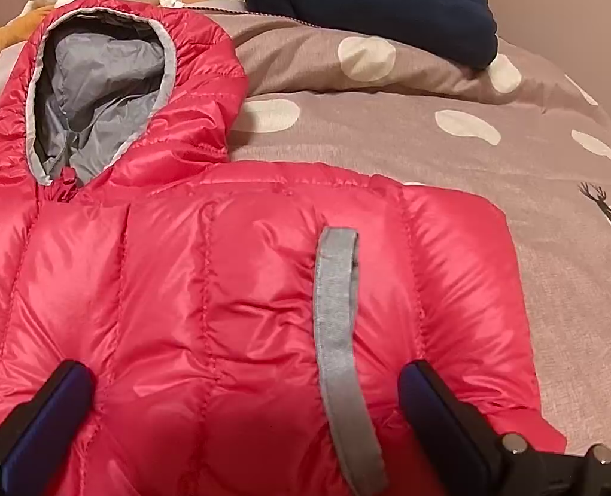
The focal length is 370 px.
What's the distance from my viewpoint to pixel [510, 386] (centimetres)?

Along the camera's viewing axis, pixel [510, 386] is 9.0 cm out.

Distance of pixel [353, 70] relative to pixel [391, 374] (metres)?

In the real scene, pixel [391, 374] and pixel [353, 70] are separated by 0.316 m, point to point.

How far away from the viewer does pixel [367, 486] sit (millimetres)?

In camera coordinates, pixel [367, 486] has a depth of 79 mm.

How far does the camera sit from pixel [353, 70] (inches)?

The estimated depth of pixel [353, 70] from the camera is 13.2 in.

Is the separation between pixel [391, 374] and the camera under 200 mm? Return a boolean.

true

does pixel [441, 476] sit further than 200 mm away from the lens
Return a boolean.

false

